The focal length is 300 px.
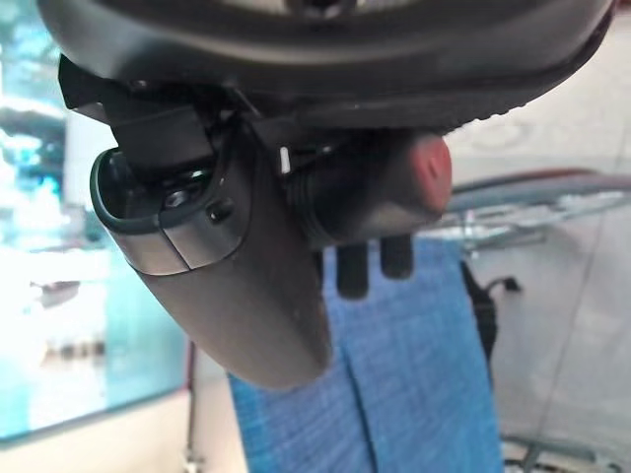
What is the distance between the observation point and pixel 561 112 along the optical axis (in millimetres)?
593

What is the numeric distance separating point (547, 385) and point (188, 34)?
84.1 centimetres

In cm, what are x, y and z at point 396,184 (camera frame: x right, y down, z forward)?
(2.0, -1.5, 7.3)

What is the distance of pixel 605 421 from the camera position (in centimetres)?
56.1

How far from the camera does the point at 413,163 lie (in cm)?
7.2

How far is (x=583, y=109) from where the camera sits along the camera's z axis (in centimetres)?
56.6

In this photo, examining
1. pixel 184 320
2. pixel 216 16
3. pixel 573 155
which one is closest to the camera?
pixel 216 16

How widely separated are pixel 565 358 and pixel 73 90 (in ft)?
2.69

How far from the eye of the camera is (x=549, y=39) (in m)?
0.04

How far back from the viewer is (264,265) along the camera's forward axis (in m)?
0.07

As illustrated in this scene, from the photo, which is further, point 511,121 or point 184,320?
point 511,121

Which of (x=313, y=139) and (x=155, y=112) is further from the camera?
(x=313, y=139)

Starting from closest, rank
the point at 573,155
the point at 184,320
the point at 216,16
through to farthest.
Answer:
the point at 216,16
the point at 184,320
the point at 573,155

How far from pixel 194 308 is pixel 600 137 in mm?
766

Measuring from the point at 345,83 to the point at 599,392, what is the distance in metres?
0.81

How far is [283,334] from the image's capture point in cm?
7.7

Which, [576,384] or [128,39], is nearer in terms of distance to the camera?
[128,39]

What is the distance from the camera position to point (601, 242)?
21.89 inches

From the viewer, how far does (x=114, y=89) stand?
0.05 m

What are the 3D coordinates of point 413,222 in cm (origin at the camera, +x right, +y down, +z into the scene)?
(2.6, -0.7, 7.9)

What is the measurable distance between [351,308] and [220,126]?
190 millimetres

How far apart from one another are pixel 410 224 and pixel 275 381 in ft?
0.19

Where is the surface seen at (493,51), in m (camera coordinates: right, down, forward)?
(0.026, -0.029, 0.045)
